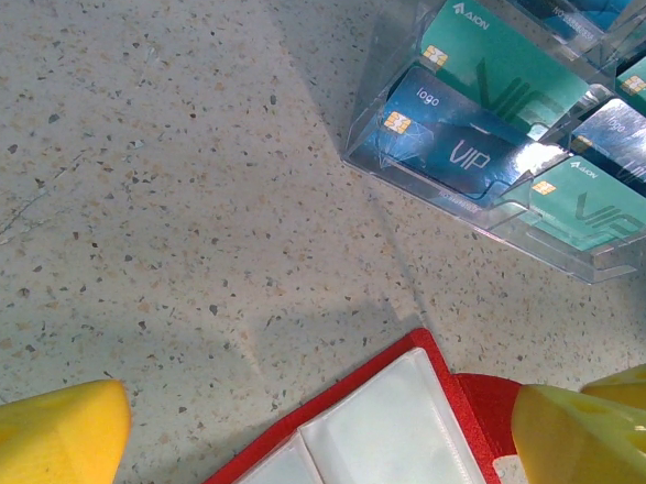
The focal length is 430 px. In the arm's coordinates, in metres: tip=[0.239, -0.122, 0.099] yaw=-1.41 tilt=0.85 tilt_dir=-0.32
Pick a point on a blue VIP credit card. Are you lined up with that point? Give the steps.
Blue VIP credit card: at (615, 139)
Where the gripper would land if lowered straight down: (217, 385)
Offset right in the picture: about 0.185 m
Offset up in the picture: about 0.122 m
Picture right, in the arm's axes = (cos(yaw), sin(yaw)) = (cos(-1.41), sin(-1.41)) = (0.160, -0.987)
Picture up, in the arm's axes = (-sin(yaw), cos(yaw)) = (0.987, 0.160)
Move = offset right * picture right + offset up * picture up = 0.185 * (0.160, -0.987) + 0.122 * (0.987, 0.160) = (0.150, -0.163) m
Goal = tip + move = (0.239, -0.122) + (0.150, -0.163) = (0.389, -0.285) m
Length of the move = sqrt(0.150^2 + (-0.163)^2) = 0.222 m
Lined up (within 0.02 m)? 0.222 >= 0.02, so no
